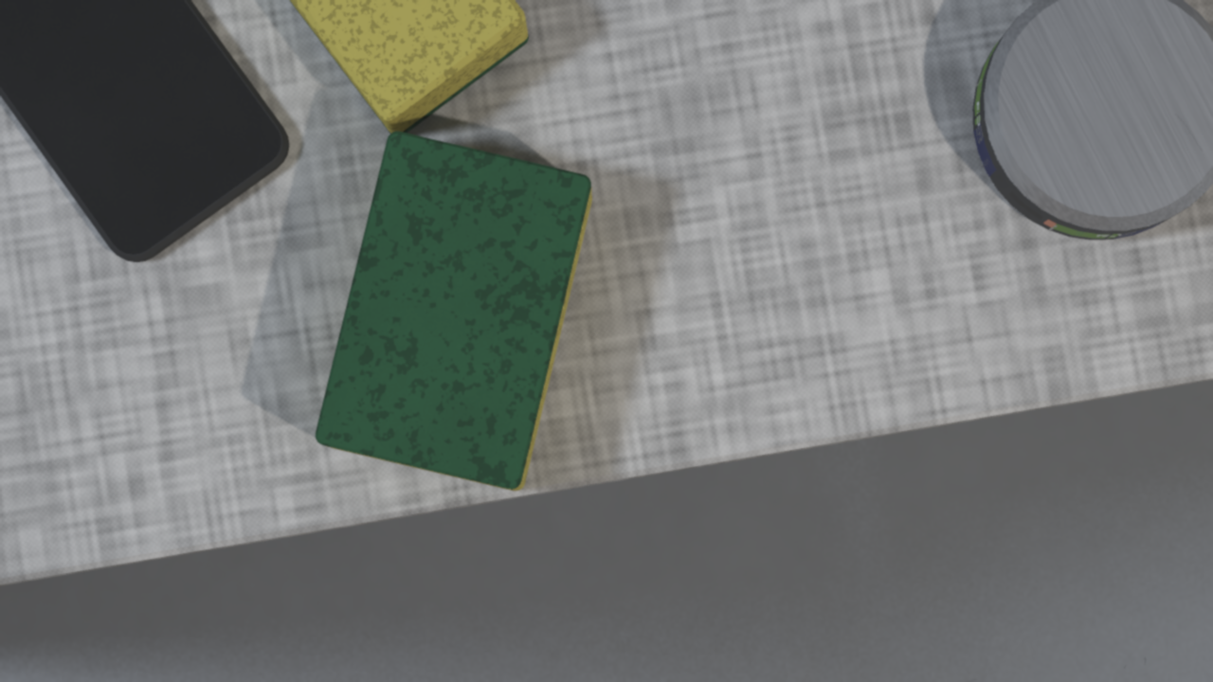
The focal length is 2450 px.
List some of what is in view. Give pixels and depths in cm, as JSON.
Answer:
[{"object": "sponge", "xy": [455, 311], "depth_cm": 79.9}]

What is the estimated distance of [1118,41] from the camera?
0.810 metres

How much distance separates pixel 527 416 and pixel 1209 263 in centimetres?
24.2

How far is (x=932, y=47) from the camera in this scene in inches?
33.29

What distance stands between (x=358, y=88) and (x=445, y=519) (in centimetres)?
95.5

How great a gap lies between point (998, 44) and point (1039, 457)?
0.970 meters

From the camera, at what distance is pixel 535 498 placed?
1749 millimetres

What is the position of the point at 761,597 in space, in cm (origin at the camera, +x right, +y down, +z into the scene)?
(11.0, 18.3, 174.4)

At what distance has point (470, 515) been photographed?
5.736ft

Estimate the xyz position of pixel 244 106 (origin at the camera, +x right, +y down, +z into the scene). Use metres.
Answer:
(-0.123, -0.080, 0.836)

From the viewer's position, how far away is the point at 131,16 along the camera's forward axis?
83.8cm

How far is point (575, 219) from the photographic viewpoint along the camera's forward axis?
801mm

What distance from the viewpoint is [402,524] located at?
174.8 centimetres

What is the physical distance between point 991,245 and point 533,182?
162 mm

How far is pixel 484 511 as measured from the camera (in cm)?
174.9
